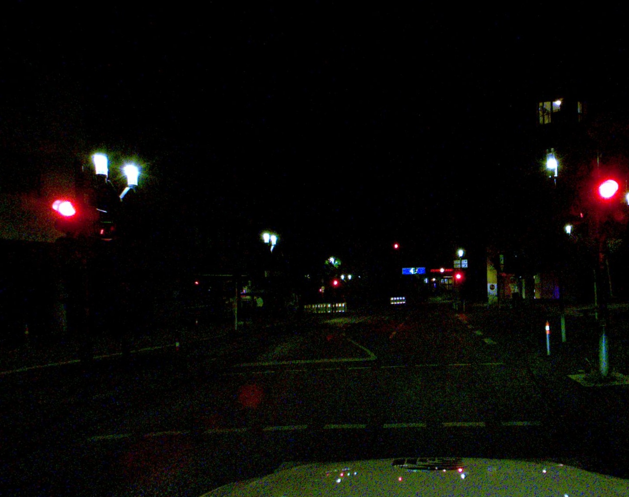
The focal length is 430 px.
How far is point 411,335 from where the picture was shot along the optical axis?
50.6 ft

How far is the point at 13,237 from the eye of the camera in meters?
17.4

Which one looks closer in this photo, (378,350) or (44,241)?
(378,350)

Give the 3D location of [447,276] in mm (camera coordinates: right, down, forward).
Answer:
(19539, 3816, 60445)

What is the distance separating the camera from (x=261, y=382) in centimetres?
837

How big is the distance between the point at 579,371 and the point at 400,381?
3.17 m

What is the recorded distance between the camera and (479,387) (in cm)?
631

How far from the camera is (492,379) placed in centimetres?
683

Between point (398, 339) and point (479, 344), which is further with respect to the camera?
point (398, 339)

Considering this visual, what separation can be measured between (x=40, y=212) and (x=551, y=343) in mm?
17896

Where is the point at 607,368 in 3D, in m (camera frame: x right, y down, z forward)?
(4.74, 1.90, 5.97)

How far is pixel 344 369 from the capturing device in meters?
8.90

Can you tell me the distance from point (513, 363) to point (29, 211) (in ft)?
56.2

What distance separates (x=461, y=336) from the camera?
13792 mm

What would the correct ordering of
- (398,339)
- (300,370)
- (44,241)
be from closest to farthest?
(300,370), (398,339), (44,241)

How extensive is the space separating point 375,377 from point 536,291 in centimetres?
4031

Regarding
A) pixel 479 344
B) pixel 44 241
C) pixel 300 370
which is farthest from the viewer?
pixel 44 241

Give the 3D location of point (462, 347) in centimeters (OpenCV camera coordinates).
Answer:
(404, 266, 1107)

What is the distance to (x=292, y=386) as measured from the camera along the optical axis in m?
7.56

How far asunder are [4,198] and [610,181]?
18.3 metres

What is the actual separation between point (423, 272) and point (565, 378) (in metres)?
55.5

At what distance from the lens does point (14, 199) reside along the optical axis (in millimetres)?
17663
